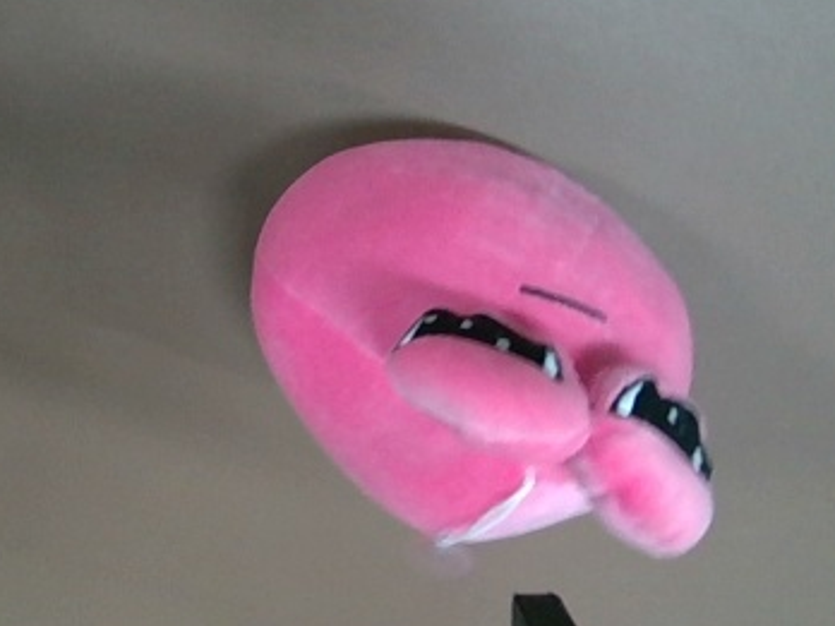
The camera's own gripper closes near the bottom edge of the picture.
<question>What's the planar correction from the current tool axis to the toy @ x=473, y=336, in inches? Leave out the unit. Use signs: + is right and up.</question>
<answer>[3, 1]</answer>
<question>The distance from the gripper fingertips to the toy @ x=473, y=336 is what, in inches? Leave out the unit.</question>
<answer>5</answer>
